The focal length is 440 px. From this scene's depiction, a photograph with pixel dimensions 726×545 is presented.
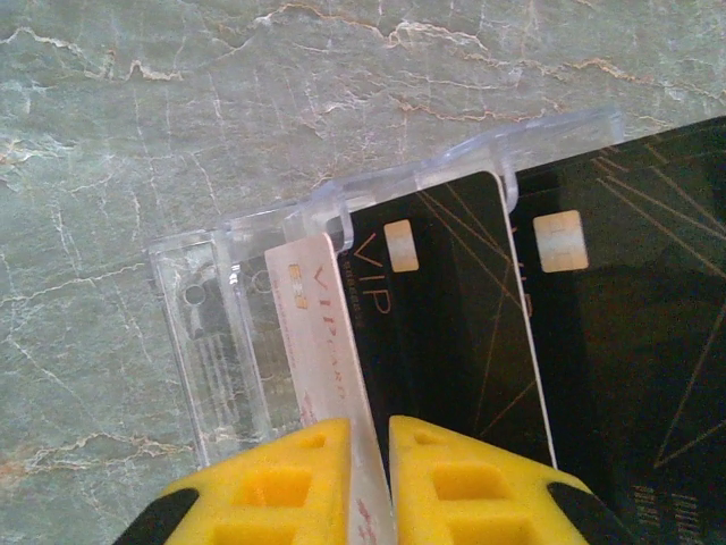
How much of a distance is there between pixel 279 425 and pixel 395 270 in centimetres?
9.4

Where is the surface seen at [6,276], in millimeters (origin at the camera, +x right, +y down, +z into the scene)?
(-117, 2, 142)

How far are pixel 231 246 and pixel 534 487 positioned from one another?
0.125 metres

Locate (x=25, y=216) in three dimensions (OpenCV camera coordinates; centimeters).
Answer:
(-11.1, -1.7, 14.3)

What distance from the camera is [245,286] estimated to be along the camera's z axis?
15.8 cm

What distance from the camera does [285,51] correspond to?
0.159 metres

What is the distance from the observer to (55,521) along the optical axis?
5.78 inches

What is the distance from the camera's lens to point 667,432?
0.249 ft

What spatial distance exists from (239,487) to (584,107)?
0.629 ft

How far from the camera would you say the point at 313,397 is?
0.116 m

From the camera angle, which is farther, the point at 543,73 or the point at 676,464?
the point at 543,73

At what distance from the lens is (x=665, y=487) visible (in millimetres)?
77

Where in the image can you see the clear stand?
[210,329]

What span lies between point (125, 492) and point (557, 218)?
6.39 inches

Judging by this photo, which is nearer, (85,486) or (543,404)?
(543,404)

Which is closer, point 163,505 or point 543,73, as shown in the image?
point 163,505

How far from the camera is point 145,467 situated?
0.500 feet

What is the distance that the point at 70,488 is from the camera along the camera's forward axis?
148mm

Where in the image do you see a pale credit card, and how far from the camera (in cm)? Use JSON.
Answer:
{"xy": [320, 329], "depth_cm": 10.5}
